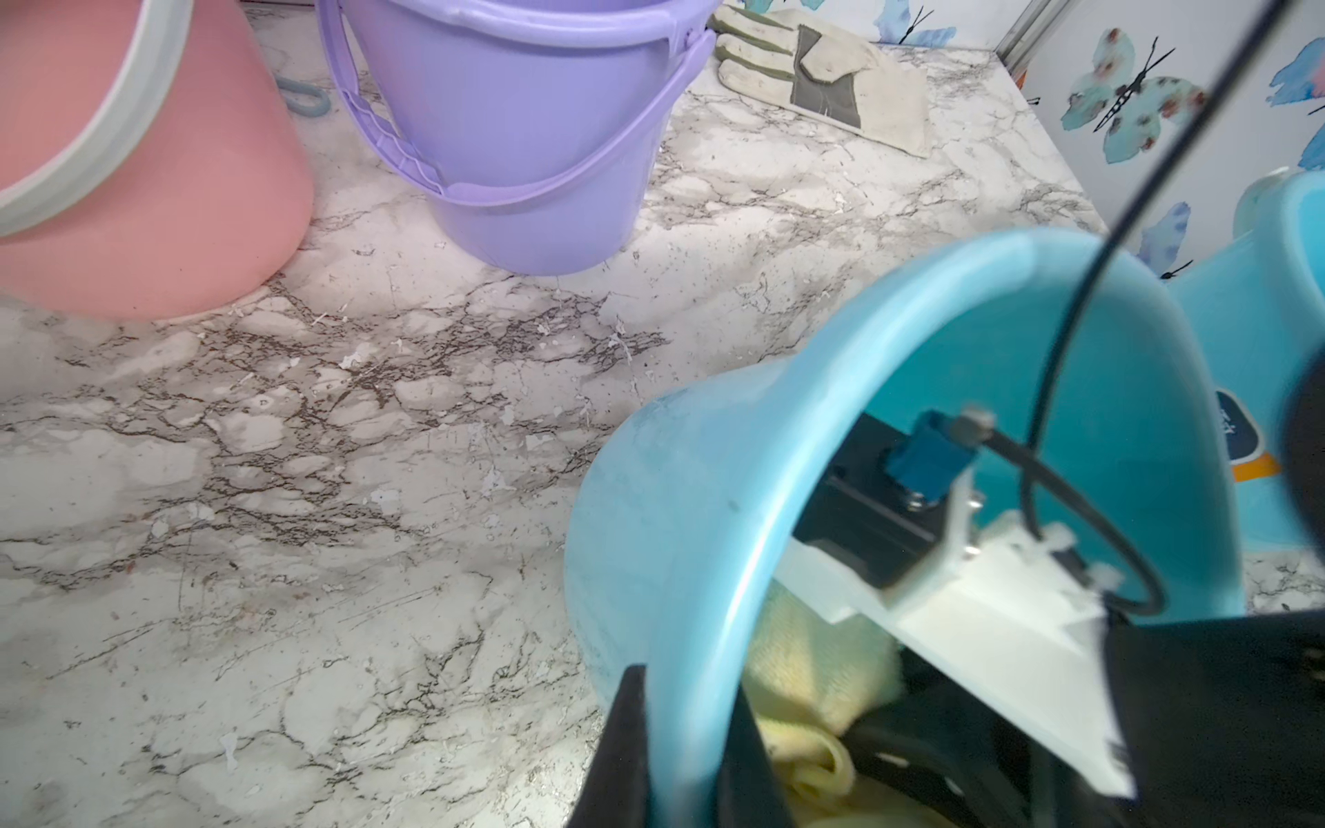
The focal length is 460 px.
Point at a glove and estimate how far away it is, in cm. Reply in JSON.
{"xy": [793, 61], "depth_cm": 48.2}
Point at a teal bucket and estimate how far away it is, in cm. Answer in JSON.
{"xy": [945, 308], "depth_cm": 7.7}
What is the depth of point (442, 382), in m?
0.294
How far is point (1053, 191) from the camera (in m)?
0.526
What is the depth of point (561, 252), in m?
0.309
